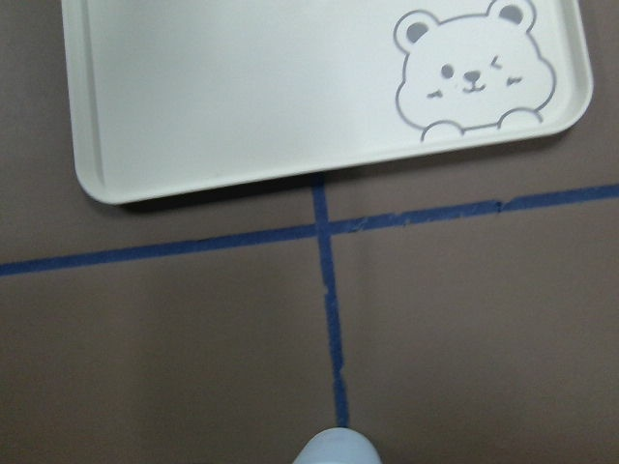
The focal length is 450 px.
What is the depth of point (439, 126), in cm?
32.7
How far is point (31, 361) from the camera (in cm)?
35.2
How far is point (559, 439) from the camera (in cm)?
30.4
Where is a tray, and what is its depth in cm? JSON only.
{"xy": [243, 97], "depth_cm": 34.5}
